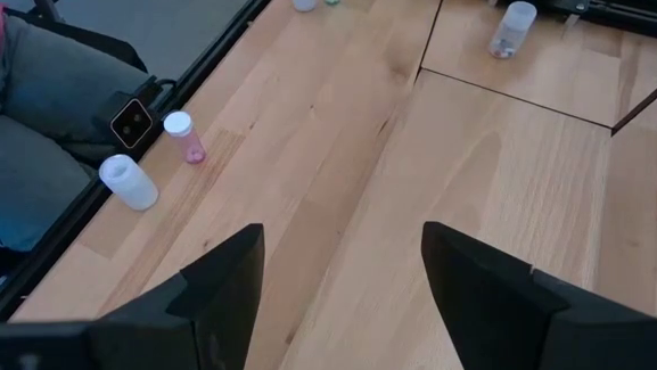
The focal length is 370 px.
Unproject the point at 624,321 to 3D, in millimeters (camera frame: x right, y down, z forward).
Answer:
(40, 19, 51)

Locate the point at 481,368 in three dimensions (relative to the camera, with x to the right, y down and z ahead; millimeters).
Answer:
(34, 41, 83)

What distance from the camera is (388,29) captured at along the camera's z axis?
1.665 ft

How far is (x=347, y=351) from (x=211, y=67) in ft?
1.268

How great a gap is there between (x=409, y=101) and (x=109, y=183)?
0.304m

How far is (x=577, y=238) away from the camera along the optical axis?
12.44 inches

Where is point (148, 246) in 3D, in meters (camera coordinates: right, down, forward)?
(-0.178, 0.061, 0.357)

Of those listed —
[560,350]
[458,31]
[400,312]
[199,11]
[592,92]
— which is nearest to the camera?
[560,350]

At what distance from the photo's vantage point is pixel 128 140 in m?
0.386

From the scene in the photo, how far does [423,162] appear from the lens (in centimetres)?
35.2

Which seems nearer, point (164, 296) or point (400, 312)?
point (164, 296)

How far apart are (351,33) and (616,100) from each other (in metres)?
0.340

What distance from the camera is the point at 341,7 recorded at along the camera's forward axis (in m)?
0.530

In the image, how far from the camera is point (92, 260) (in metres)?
0.351

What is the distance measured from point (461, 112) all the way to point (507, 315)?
341mm

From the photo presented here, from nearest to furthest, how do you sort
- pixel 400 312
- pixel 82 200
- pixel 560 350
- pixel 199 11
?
pixel 560 350
pixel 400 312
pixel 82 200
pixel 199 11

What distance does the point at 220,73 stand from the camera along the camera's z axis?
1.540 feet

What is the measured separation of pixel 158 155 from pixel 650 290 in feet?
1.662

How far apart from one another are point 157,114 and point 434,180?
1.042ft

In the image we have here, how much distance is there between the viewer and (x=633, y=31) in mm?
507

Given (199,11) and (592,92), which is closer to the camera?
(592,92)

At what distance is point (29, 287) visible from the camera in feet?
1.117

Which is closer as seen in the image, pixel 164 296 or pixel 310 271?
pixel 164 296
